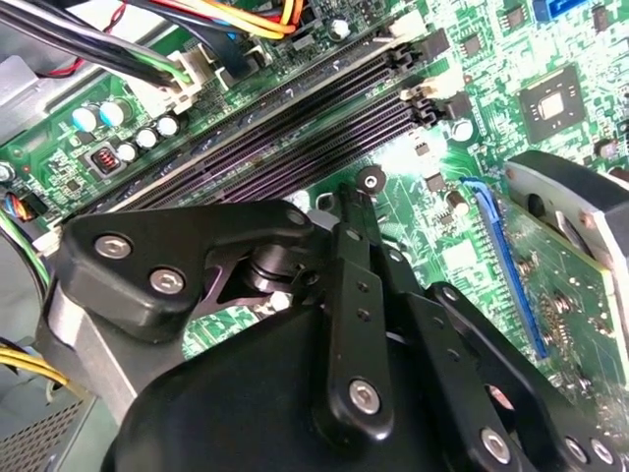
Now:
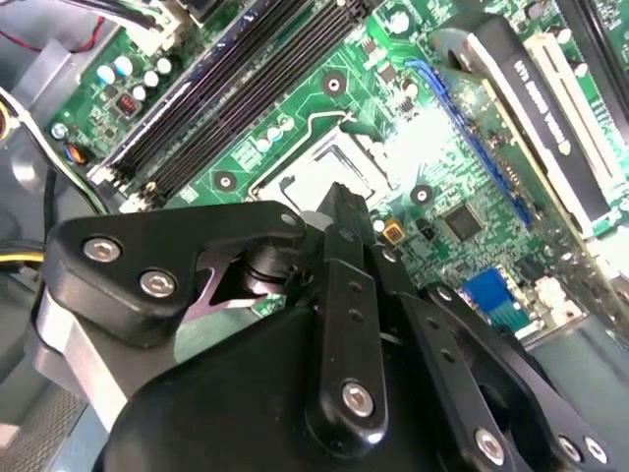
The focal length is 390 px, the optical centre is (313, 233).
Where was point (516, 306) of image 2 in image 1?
hidden
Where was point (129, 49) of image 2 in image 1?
[121, 92]
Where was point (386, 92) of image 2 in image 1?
[427, 200]
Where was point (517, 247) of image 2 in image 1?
hidden
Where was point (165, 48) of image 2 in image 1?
[177, 111]
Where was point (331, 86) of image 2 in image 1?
[367, 181]
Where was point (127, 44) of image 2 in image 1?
[120, 86]
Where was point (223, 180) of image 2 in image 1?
hidden
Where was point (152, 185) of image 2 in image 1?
hidden
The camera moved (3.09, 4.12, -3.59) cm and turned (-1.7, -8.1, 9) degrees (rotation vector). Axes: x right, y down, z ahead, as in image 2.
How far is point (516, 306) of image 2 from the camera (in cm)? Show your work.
Same point in image 1: hidden, so can't triangulate
Depth by eye ≈ 21.5 cm
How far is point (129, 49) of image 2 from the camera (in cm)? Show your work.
Same point in image 1: (121, 92)
Lens distortion: small
Without the rotation = (121, 92) rotated by (1.7, 8.1, -9) degrees = (165, 114)
Parallax in y = 114 - 49 = 65 px
Pixels from centre = 114 - 233 = -119 px
Depth = (focal length * move down - pixels from centre * move ahead) / parallax = (390 * 4.12 - (-119) * (-3.59)) / 65 = (1606.8 - 427.21) / 65 = 1179.59 / 65 = 18.1 cm
